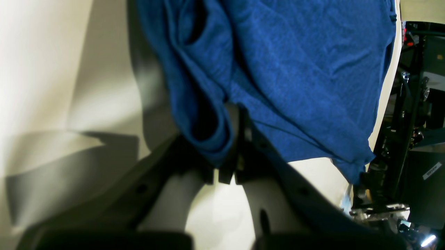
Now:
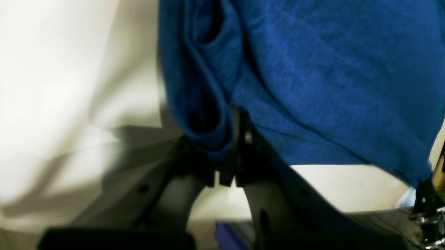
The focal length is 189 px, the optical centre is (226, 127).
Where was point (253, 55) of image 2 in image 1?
moved
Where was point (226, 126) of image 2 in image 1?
moved
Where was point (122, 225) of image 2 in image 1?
on the gripper
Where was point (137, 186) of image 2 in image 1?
on the gripper
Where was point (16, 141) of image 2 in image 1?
out of view
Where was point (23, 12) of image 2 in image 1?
out of view
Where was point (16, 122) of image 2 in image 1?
out of view
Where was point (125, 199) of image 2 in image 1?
on the gripper
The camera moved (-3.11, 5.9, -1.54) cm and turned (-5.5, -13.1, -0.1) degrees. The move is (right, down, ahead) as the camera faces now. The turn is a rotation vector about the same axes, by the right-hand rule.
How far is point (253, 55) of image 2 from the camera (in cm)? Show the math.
Match in image 1: it moved, so can't triangulate
Depth by eye ≈ 12.0 cm
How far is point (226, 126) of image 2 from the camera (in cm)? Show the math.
Match in image 1: it moved, so can't triangulate
Depth by eye ≈ 9.7 cm
